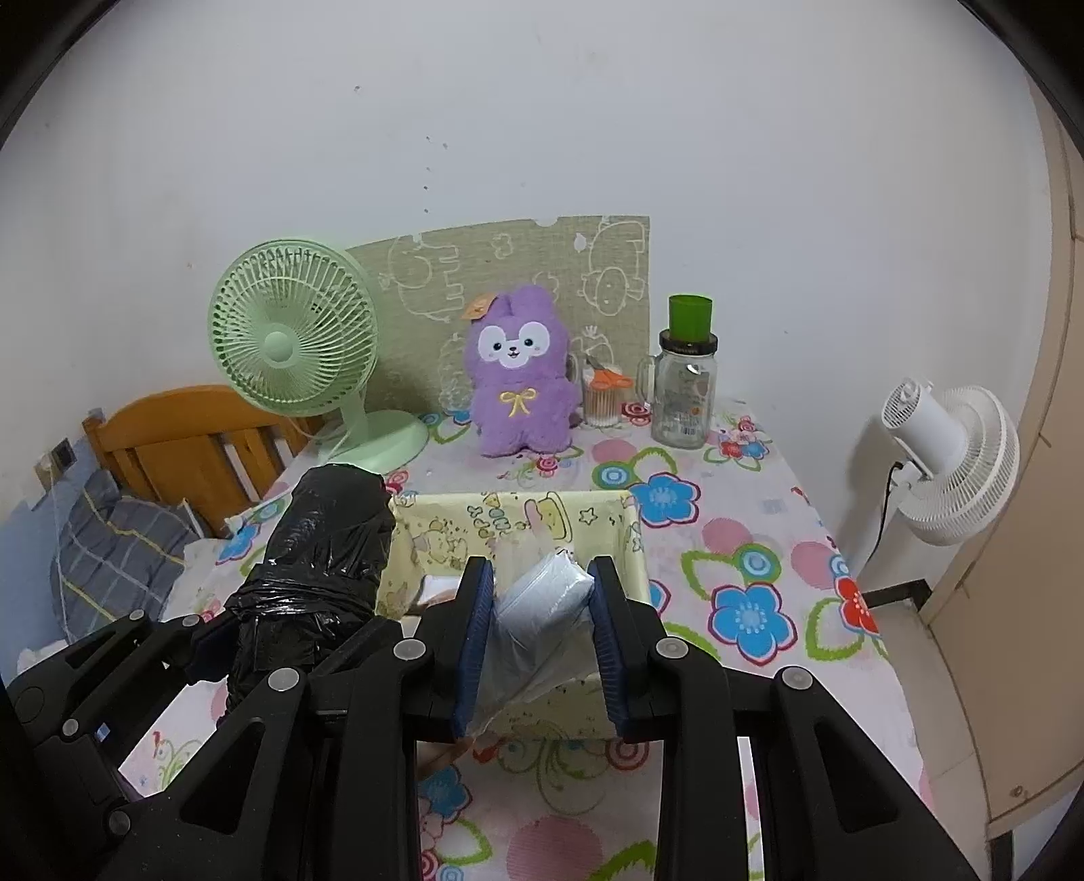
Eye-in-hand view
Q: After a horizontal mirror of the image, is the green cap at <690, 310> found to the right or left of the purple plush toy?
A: left
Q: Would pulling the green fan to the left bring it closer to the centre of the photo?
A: no
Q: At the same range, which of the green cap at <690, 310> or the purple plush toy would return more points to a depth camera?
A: the purple plush toy
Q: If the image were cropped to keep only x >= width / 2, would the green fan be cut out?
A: yes
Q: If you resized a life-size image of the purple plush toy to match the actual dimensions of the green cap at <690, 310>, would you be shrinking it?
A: yes
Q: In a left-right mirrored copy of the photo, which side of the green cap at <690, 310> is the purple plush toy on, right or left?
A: right
